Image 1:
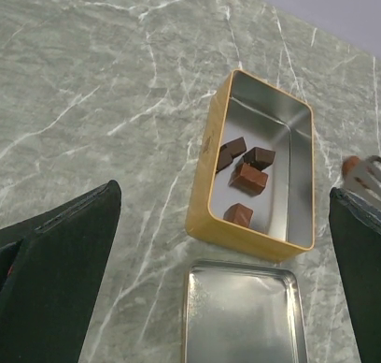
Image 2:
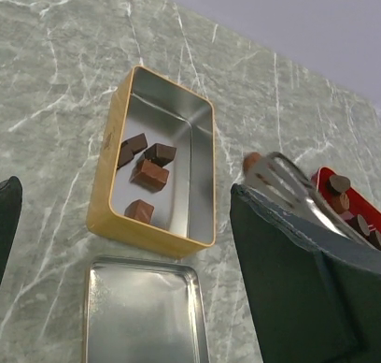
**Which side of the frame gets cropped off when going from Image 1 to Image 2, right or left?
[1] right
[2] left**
[2] left

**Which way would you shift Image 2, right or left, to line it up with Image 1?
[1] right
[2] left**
[1] right

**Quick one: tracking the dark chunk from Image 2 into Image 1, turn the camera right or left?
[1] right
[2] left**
[1] right

